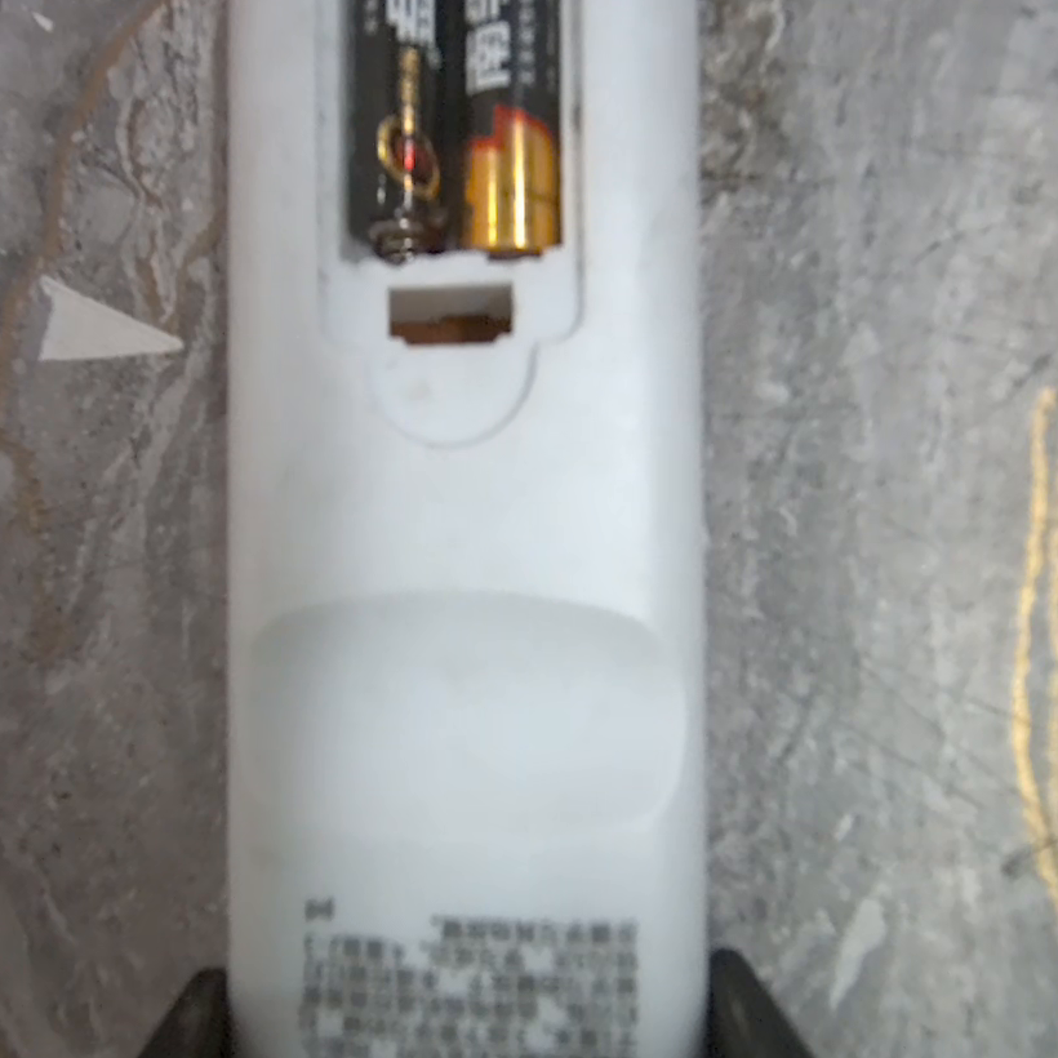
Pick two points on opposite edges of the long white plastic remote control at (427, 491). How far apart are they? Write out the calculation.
True size: about 4.6 cm
Edge pixels: (231, 491), (699, 491)
Size in pixels = 699 - 231 = 468 px
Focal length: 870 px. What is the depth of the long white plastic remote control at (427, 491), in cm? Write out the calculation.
Depth = focal length * true size / size in pixels = 870 * 4.6 / 468 = 8.6 cm
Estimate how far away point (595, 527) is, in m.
0.081
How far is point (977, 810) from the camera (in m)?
0.094
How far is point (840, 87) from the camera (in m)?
0.097
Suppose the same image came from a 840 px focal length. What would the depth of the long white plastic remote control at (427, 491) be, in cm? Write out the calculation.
Depth = focal length * true size / size in pixels = 840 * 4.6 / 468 = 8.3 cm
